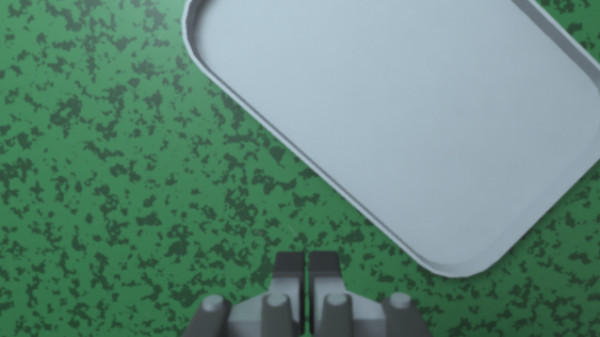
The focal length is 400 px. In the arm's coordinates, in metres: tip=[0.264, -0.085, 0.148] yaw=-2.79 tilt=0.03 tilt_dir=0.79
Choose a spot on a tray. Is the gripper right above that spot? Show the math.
Tray: pixel (402, 67)
Where the gripper would land: (311, 175)
Gap right in the image: about 0.063 m
Gap up in the image: about 0.076 m
Image right, in the arm's axes = (cos(yaw), sin(yaw)) = (cos(-2.79), sin(-2.79)) = (-0.939, -0.344)
Image up, in the arm's axes = (-sin(yaw), cos(yaw)) = (0.344, -0.939)
Move = gap right * image right + gap up * image up = 0.063 * (-0.939, -0.344) + 0.076 * (0.344, -0.939) = (-0.033, -0.093) m
Goal = tip + move = (0.264, -0.085) + (-0.033, -0.093) = (0.231, -0.178) m
Distance to move = sqrt((-0.033)^2 + (-0.093)^2) = 0.099 m
Lined up (within 0.02 m)? 0.099 >= 0.02, so no
